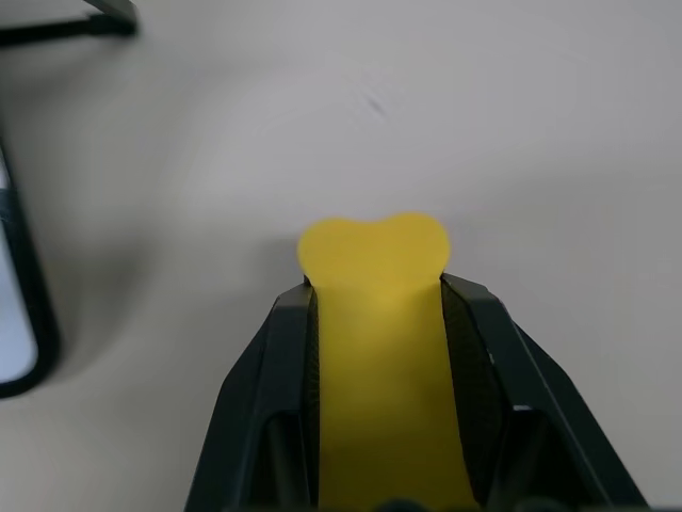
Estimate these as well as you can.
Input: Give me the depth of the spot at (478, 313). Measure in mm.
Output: Maybe 74 millimeters.
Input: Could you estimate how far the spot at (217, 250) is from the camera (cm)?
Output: The depth is 11 centimeters.
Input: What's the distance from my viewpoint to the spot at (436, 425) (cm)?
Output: Roughly 8 centimeters.
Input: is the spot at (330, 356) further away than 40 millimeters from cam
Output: Yes
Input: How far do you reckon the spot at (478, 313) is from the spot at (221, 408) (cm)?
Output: About 5 centimeters.
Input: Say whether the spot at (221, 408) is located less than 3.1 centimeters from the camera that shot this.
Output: No
